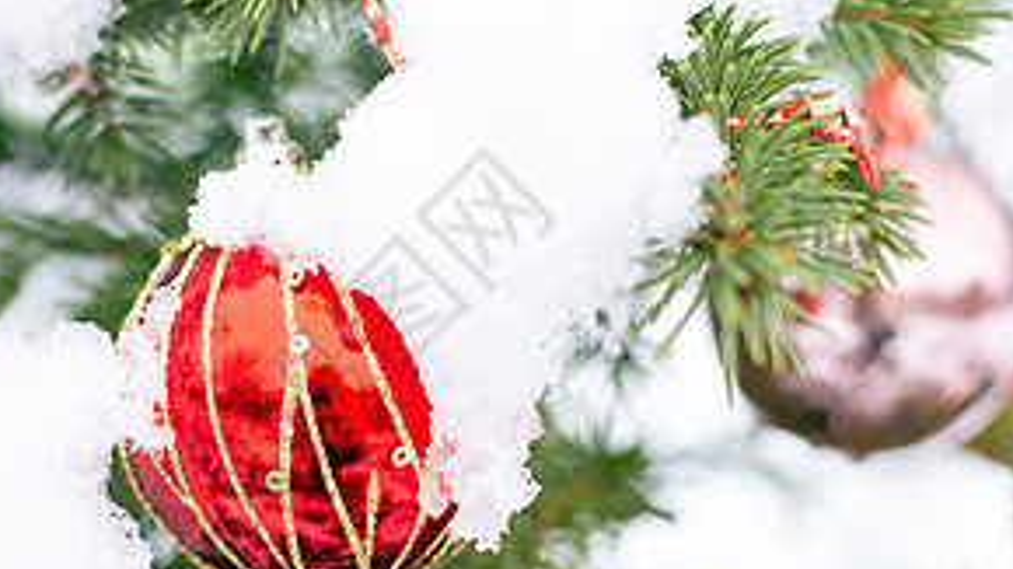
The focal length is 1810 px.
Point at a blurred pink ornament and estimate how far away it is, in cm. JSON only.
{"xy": [913, 329], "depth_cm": 39.0}
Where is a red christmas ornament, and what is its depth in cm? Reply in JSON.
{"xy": [288, 431], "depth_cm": 28.9}
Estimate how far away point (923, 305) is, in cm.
39.1
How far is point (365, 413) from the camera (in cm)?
28.8
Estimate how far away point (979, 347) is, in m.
0.395
